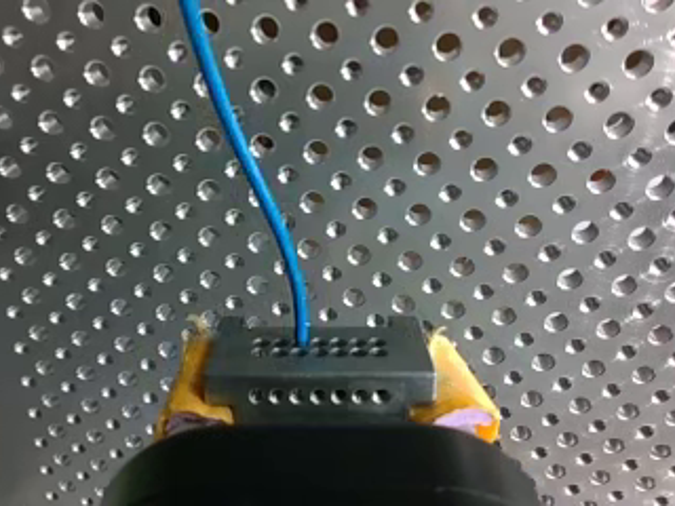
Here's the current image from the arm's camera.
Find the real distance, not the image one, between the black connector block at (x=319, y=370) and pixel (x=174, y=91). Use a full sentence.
The black connector block at (x=319, y=370) and pixel (x=174, y=91) sit about 14.5 cm from each other.
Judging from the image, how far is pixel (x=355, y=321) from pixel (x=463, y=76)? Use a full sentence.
The actual distance between pixel (x=355, y=321) and pixel (x=463, y=76) is close to 10.6 cm.
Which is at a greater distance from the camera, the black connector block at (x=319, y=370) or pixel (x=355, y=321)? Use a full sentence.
Looking at the black connector block at (x=319, y=370) and pixel (x=355, y=321), the one further back is pixel (x=355, y=321).
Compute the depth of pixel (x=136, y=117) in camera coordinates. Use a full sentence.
In camera coordinates, pixel (x=136, y=117) has a depth of 23.3 cm.
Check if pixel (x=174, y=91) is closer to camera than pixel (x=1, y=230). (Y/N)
Y.
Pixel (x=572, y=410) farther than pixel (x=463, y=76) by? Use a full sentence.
The difference in camera distance, pixel (x=572, y=410) minus pixel (x=463, y=76), is 6.2 cm.
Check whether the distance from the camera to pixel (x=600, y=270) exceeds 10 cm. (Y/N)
Y.
